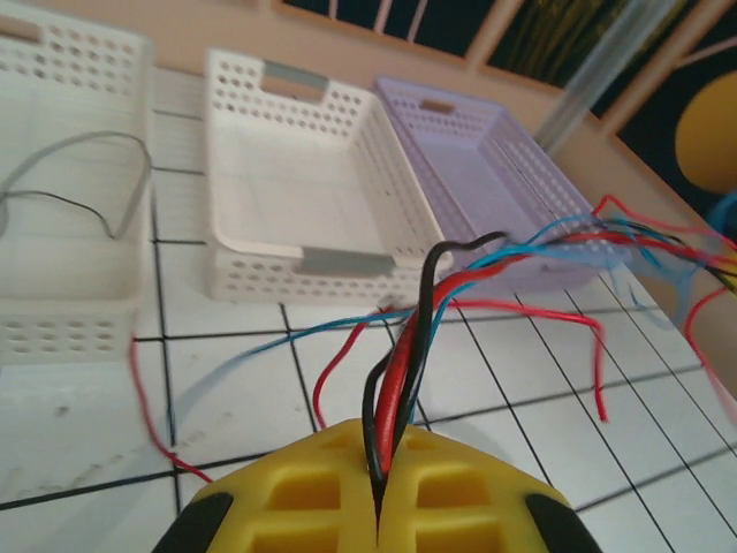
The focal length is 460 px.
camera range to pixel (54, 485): 25.8 cm
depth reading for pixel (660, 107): 74.5 cm
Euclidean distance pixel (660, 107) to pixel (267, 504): 90.1 cm
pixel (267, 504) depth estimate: 6.5 cm
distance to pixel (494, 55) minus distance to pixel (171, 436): 43.3 cm
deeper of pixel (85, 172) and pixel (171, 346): Pixel (85, 172)
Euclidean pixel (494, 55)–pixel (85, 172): 62.3 cm
